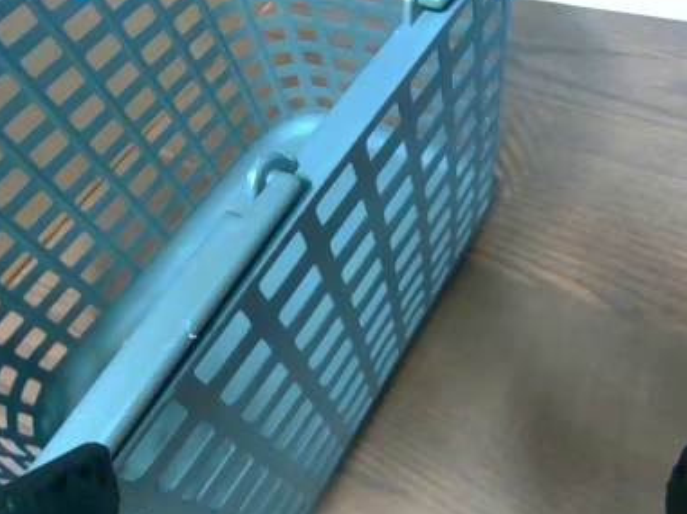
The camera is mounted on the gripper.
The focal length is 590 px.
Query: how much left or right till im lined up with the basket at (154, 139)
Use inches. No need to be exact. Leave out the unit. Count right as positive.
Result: -7
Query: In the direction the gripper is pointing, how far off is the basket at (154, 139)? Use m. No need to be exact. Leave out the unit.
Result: 0.38
